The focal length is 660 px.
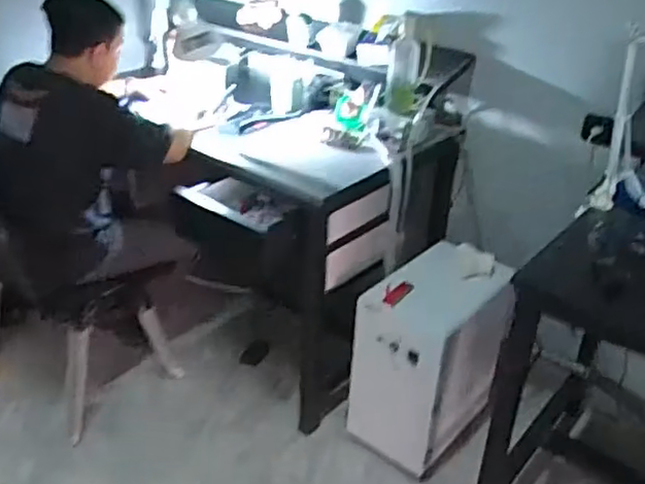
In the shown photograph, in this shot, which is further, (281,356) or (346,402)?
(281,356)

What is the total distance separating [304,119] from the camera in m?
2.019

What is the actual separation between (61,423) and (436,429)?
3.691ft

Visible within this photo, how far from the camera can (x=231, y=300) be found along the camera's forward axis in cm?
228.2

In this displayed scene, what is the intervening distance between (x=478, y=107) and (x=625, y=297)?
2.312 ft

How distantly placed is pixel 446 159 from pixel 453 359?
0.711 m

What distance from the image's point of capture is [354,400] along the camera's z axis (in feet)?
6.149

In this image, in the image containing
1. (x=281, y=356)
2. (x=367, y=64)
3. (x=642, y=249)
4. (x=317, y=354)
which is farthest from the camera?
(x=281, y=356)

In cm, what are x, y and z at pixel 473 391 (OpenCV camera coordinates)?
(43.9, 43.6, 192.5)

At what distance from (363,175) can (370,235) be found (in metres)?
0.172

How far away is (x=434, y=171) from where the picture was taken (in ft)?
6.987

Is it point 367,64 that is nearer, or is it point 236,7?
point 367,64

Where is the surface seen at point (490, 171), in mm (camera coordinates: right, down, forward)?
(533, -223, 2095)

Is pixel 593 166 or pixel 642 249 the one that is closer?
pixel 642 249

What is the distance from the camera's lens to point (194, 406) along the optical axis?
2.086 meters

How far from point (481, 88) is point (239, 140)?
2.474ft

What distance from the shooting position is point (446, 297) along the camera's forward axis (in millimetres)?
1710

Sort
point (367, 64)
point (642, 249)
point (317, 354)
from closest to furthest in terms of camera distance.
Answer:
point (642, 249) → point (317, 354) → point (367, 64)

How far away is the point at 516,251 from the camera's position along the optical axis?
6.969ft

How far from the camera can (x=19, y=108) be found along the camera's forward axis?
1.709 metres

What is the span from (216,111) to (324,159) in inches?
16.37

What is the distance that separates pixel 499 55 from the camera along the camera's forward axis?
198.4cm

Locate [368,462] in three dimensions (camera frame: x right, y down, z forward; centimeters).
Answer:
(13.0, 62.9, 188.4)
